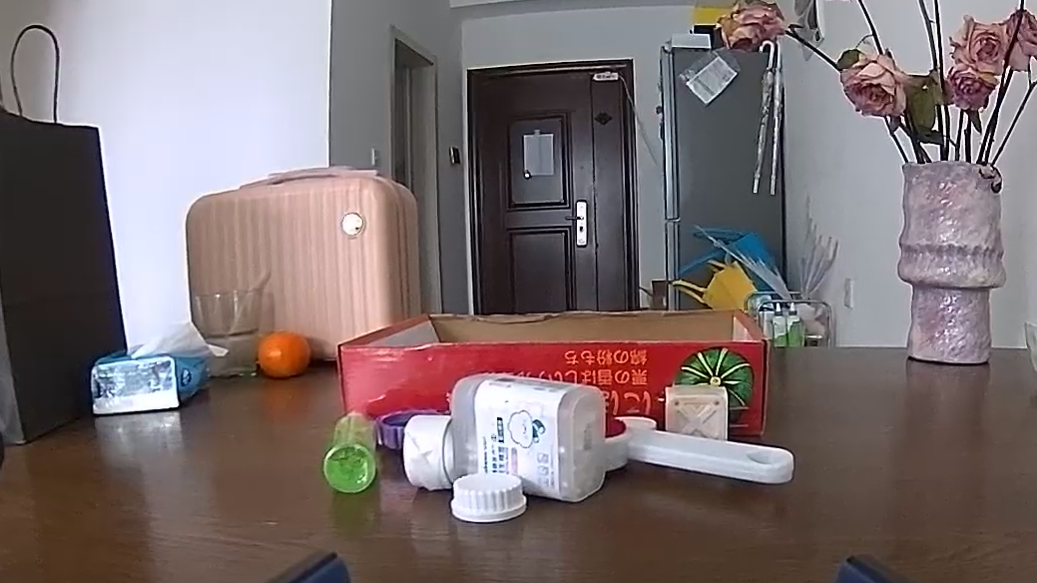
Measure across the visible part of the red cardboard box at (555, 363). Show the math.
Physical size ~ 32.5 cm
Endpoints: (340, 352), (764, 375)
Apparent size = sqrt((764 - 340)**2 + (375 - 352)**2) = 425 px
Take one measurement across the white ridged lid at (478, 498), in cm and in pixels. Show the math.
Physical size ~ 4.0 cm
Endpoints: (452, 498), (525, 498)
Apparent size = 525 - 452 = 73 px
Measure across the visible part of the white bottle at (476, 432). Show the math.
Physical size ~ 11.7 cm
Endpoints: (406, 426), (604, 445)
Apparent size = sqrt((604 - 406)**2 + (445 - 426)**2) = 199 px
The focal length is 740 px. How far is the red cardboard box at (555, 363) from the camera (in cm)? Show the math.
Distance = focal length * physical size / apparent size = 740 * 32.5 / 425 = 56.6 cm
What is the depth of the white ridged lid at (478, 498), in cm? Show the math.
Distance = focal length * physical size / apparent size = 740 * 4.0 / 73 = 40.5 cm
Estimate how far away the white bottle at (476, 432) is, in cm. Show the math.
Distance = focal length * physical size / apparent size = 740 * 11.7 / 199 = 43.5 cm
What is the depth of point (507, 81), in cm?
497.7
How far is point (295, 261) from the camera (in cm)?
87.8
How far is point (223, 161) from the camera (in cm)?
297.7
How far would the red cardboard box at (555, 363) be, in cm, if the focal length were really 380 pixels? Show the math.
Distance = focal length * physical size / apparent size = 380 * 32.5 / 425 = 29.1 cm
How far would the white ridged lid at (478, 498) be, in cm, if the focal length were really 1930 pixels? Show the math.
Distance = focal length * physical size / apparent size = 1930 * 4.0 / 73 = 105.8 cm
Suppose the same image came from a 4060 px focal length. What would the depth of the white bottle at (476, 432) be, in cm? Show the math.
Distance = focal length * physical size / apparent size = 4060 * 11.7 / 199 = 238.7 cm
